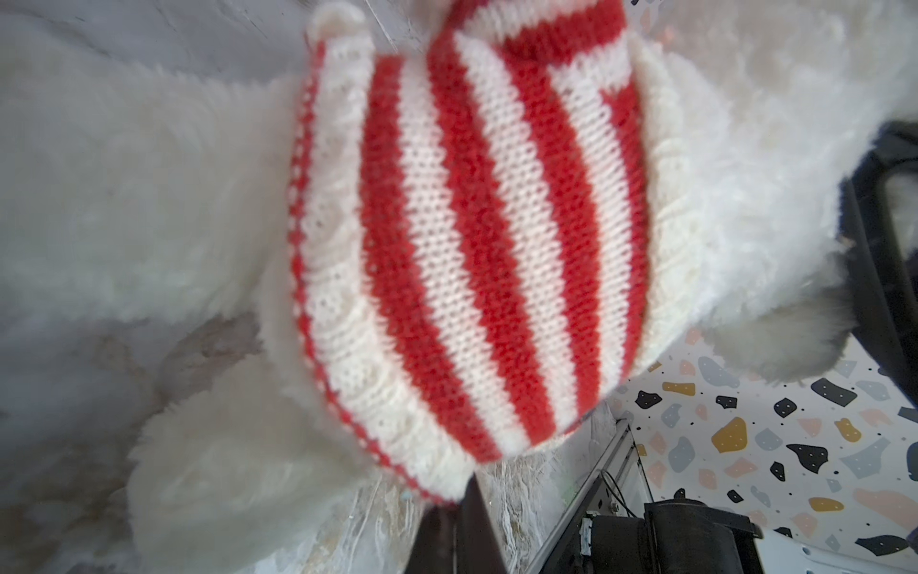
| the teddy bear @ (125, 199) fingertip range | 4 inches |
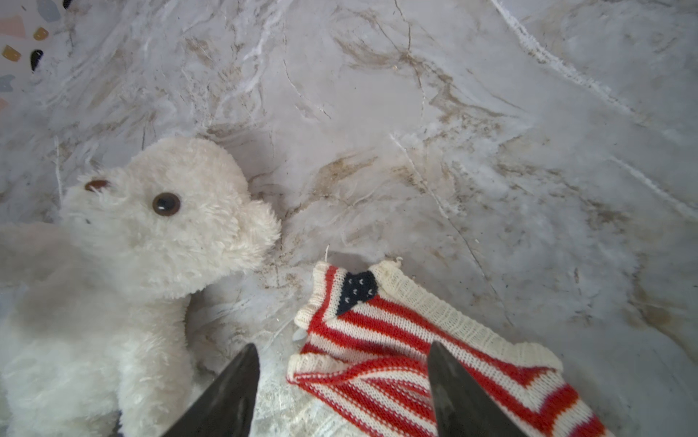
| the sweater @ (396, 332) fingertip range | 4 inches |
